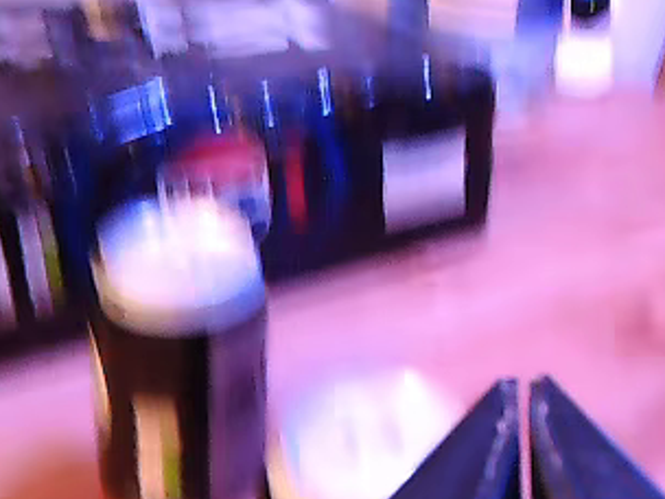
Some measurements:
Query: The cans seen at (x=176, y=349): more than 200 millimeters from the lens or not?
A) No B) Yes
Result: B
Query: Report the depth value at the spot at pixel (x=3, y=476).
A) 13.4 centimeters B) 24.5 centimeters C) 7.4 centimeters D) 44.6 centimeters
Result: D
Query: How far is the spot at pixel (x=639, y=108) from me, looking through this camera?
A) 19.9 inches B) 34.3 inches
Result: B
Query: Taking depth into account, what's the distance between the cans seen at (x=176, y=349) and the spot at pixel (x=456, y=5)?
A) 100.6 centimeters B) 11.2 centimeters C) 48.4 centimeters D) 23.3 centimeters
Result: C
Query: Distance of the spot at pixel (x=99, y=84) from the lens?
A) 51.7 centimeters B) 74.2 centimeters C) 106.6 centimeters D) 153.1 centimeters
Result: A
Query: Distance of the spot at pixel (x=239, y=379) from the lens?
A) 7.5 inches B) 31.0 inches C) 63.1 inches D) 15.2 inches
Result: D
